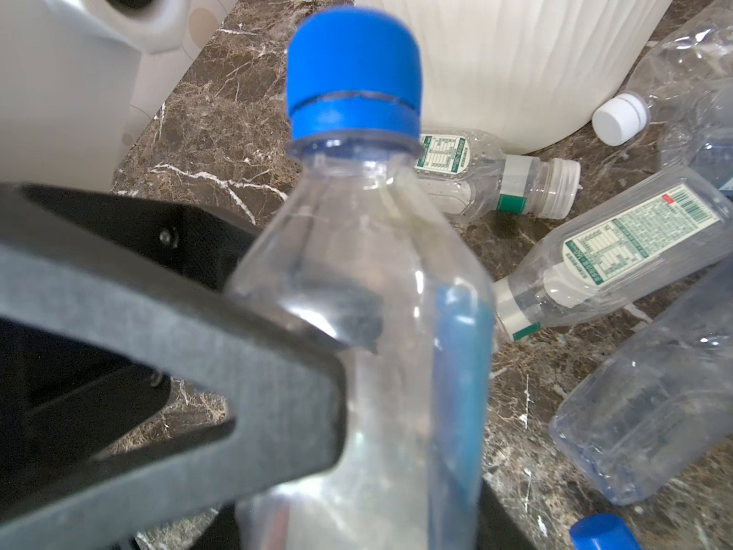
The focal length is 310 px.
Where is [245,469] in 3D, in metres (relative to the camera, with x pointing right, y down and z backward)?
(-0.018, 0.027, -0.045)

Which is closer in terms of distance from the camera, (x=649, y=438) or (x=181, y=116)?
(x=649, y=438)

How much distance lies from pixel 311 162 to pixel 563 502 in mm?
253

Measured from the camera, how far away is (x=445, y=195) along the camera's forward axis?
0.234 metres

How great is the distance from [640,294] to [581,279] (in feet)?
0.110

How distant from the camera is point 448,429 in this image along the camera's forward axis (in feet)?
0.168

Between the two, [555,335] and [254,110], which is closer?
[555,335]

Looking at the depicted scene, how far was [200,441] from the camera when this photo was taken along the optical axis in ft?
0.151

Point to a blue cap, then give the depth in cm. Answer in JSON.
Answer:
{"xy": [353, 71], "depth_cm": 5.6}

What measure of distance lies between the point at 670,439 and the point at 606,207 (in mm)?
123

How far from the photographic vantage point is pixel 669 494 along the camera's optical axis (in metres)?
0.188

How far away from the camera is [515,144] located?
0.257m

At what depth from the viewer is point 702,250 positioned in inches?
6.78

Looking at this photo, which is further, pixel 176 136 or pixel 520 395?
pixel 176 136

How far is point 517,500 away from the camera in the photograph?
20.9 cm

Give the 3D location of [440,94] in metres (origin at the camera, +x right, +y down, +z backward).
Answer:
(0.054, -0.125, -0.227)

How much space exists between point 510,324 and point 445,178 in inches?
4.19

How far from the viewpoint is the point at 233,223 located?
107mm
